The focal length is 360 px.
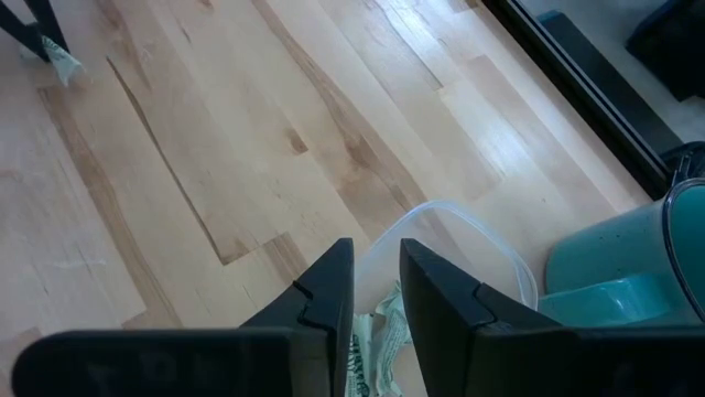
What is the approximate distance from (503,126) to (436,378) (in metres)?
0.285

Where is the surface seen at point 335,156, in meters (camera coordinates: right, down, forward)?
(-0.011, -0.030, 0.260)

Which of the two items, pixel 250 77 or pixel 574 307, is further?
pixel 250 77

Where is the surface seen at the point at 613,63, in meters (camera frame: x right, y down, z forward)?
(1.399, -0.713, 1.897)

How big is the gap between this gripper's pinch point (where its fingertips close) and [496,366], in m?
0.055

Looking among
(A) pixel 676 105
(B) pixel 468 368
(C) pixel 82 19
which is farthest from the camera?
(A) pixel 676 105

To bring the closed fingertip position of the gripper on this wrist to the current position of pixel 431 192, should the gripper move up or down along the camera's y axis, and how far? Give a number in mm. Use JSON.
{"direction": "up", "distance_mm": 22}

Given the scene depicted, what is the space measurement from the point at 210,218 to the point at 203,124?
0.068 m

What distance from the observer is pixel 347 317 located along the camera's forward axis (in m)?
0.078

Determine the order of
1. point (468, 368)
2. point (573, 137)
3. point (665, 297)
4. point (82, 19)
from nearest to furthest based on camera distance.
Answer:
point (468, 368) < point (665, 297) < point (82, 19) < point (573, 137)

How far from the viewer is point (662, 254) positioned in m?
0.184

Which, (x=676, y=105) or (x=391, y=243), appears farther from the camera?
(x=676, y=105)

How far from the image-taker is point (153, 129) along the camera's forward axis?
0.230 meters

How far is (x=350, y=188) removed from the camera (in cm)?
25.3

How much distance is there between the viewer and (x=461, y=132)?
0.992ft

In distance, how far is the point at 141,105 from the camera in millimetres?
234

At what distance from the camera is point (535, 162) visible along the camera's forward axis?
31.3cm

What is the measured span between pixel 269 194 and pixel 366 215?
6.6cm

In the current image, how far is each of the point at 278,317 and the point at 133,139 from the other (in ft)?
0.691

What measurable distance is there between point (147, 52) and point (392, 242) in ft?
0.709

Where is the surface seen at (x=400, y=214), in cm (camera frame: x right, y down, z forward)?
(3.5, 1.2, 25.5)

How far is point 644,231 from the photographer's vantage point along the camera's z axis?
0.199 m

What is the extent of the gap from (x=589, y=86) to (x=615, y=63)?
2044 millimetres

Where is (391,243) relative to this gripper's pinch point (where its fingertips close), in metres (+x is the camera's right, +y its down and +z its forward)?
(0.017, 0.012, 0.135)

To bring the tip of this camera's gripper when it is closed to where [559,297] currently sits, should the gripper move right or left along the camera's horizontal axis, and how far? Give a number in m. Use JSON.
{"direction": "right", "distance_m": 0.112}

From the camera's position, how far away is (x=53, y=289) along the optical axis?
0.597 feet

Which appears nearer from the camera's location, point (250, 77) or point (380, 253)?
point (380, 253)
